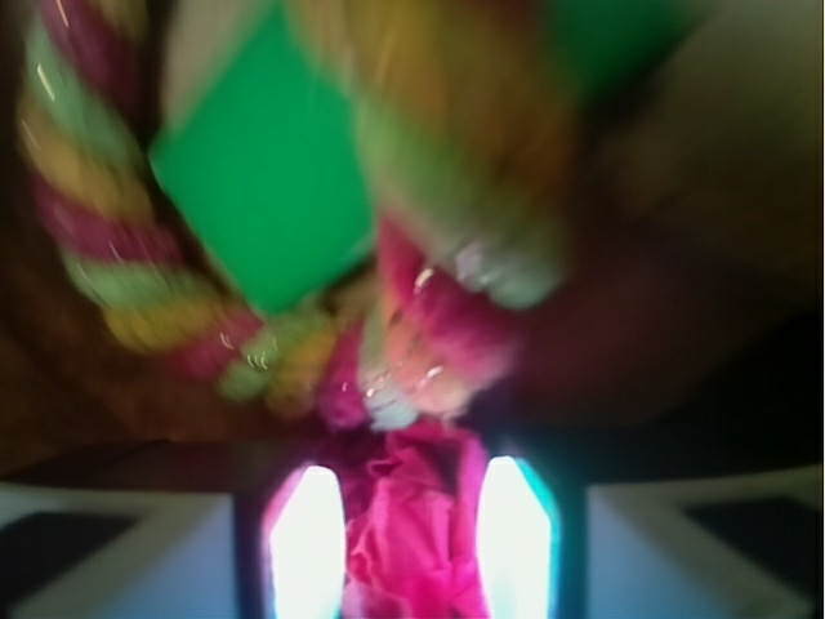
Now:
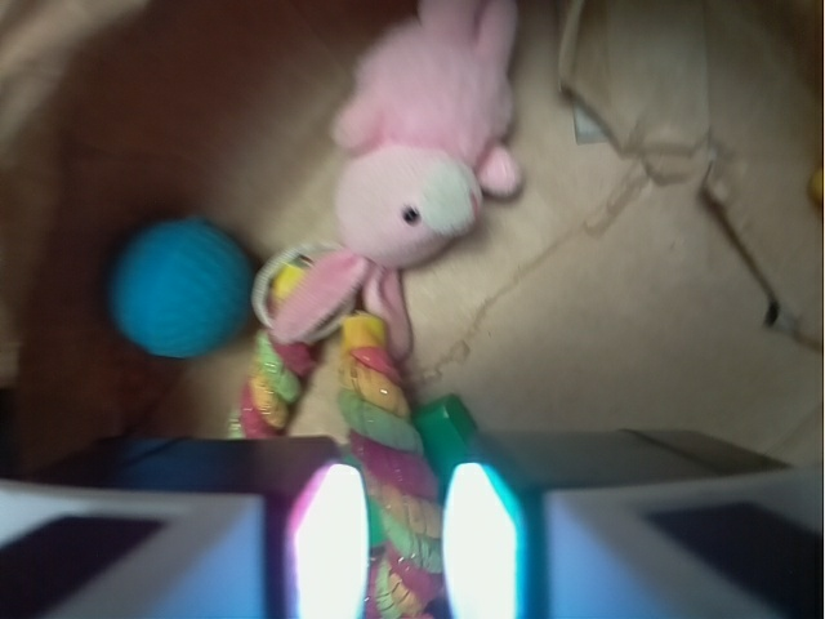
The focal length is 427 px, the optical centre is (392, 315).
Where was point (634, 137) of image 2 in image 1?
out of view
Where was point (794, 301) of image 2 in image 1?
out of view
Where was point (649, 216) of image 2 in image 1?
out of view
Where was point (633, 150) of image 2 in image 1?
out of view
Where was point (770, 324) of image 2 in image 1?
out of view
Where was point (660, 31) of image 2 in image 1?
out of view
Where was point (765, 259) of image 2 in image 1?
out of view
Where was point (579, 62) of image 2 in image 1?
out of view
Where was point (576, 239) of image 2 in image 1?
out of view
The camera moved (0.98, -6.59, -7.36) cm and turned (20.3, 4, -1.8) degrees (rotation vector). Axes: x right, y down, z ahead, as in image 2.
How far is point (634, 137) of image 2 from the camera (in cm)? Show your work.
Same point in image 1: out of view, so can't triangulate
Depth: about 12.2 cm
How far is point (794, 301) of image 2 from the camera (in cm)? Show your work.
Same point in image 1: out of view, so can't triangulate
Depth: about 11.4 cm
